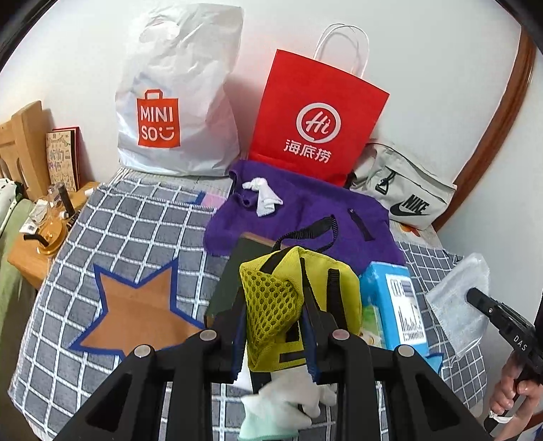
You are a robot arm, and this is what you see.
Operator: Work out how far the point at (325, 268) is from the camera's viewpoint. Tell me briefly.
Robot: 13.5 centimetres from the camera.
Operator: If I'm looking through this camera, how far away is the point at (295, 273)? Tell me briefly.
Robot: I'd say 10.8 centimetres.
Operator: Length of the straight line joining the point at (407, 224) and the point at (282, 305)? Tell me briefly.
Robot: Around 56.8 centimetres, point to point.
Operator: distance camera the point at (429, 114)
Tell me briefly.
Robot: It's 44.4 centimetres away.
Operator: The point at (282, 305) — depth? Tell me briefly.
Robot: 9.5 centimetres from the camera.
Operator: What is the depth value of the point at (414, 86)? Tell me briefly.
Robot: That's 39.6 centimetres.
